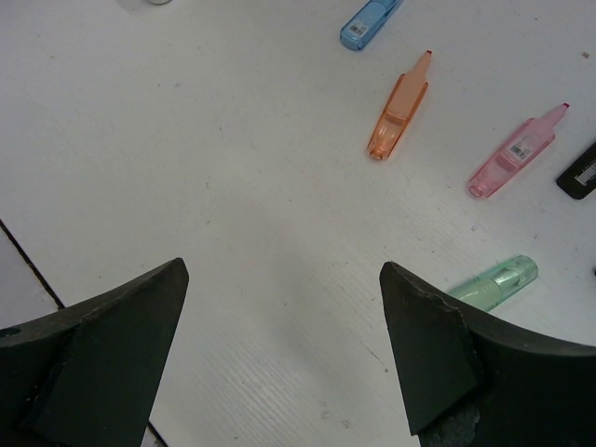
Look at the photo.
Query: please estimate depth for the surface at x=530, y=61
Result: 32.6 centimetres
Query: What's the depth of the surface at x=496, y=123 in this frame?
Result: 31.3 centimetres
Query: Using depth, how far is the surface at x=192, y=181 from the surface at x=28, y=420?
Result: 27.2 centimetres
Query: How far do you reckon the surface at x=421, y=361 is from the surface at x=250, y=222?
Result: 22.3 centimetres
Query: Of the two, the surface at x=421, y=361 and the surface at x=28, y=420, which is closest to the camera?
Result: the surface at x=28, y=420
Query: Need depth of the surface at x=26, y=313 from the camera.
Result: 30.4 centimetres
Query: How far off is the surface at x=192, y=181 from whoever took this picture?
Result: 32.3 centimetres
